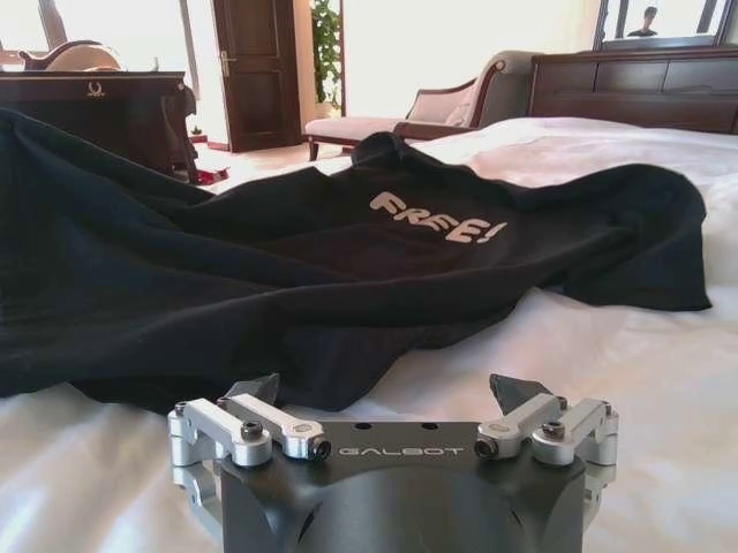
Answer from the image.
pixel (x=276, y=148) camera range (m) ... 5.061
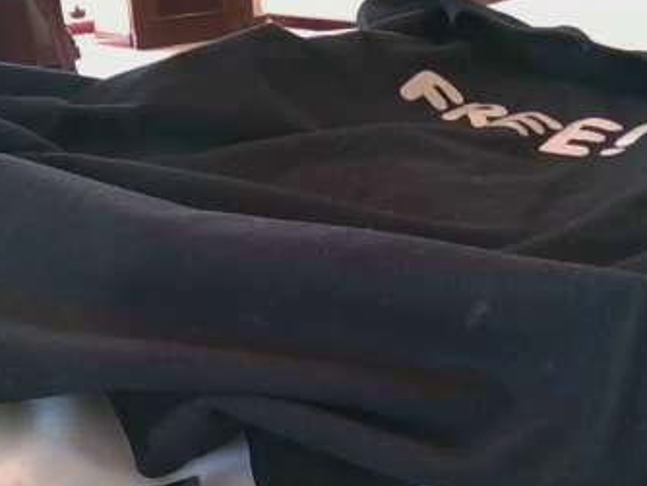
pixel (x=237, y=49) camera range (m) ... 0.454
